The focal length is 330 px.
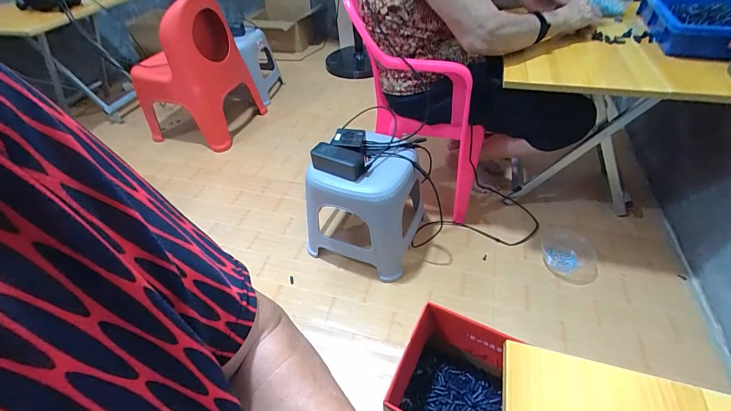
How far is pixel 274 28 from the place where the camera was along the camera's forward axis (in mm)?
2188

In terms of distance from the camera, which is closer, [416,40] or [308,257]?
[416,40]

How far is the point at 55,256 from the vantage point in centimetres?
13.0

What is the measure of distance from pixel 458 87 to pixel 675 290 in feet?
2.625

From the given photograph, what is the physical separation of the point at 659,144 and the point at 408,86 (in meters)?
0.893

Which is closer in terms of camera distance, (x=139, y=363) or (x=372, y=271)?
(x=139, y=363)

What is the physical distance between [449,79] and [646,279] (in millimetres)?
772

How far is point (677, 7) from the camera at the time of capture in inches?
32.72

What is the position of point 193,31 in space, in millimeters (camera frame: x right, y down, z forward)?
(-647, -653, 1247)

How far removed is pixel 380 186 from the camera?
805 mm

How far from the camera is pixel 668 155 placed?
42.50 inches

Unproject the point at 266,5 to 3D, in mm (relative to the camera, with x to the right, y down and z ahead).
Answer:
(-668, -1346, 2231)

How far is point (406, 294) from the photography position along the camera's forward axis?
0.919m

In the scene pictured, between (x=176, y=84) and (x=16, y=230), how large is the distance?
1469mm

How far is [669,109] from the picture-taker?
101.9 centimetres

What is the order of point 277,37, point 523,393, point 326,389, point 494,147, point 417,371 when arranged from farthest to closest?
point 277,37, point 494,147, point 417,371, point 523,393, point 326,389

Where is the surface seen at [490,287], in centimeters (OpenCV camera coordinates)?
(34.3, 22.3, 90.8)

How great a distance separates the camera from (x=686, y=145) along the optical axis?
1.023m

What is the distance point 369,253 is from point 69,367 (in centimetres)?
82.3

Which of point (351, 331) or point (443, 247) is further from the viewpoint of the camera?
point (443, 247)

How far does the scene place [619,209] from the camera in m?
1.083

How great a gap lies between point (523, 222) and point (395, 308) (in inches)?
20.13

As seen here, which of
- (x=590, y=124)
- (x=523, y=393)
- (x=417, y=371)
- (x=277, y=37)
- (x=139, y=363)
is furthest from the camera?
(x=277, y=37)
